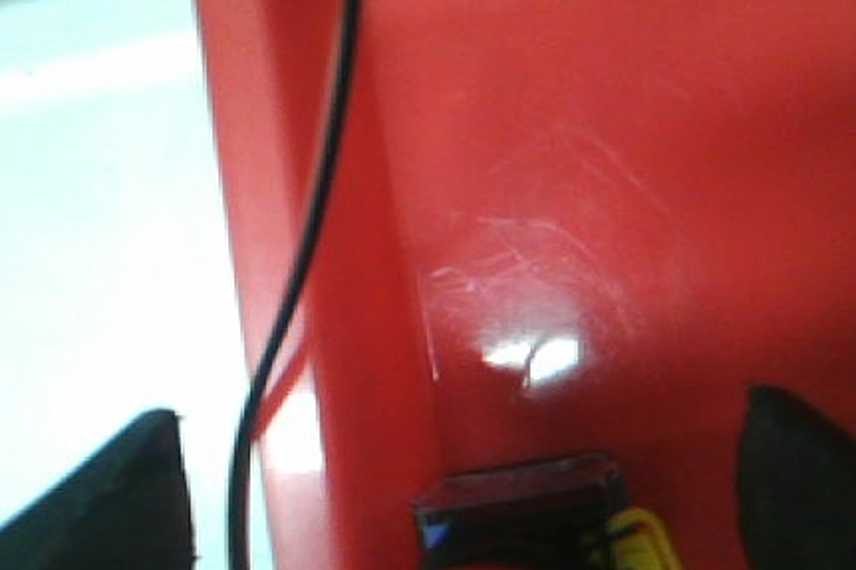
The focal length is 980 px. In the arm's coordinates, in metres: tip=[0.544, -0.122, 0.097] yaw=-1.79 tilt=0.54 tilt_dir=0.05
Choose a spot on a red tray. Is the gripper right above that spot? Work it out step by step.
Red tray: pixel (727, 90)
Spot straight below the gripper: (533, 434)
Gap right in the image ~ 0.038 m
Gap up in the image ~ 0.062 m
Image right, in the arm's axes = (cos(yaw), sin(yaw)) = (cos(-1.79), sin(-1.79)) = (-0.217, -0.976)
Image up, in the arm's axes = (-sin(yaw), cos(yaw)) = (0.976, -0.217)
Move = gap right * image right + gap up * image up = 0.038 * (-0.217, -0.976) + 0.062 * (0.976, -0.217) = (0.052, -0.051) m
Target = tip + move = (0.544, -0.122) + (0.052, -0.051) = (0.596, -0.173) m
Length of the move = sqrt(0.052**2 + (-0.051)**2) = 0.073 m
Lined up (within 0.02 m)? 0.073 >= 0.02, so no
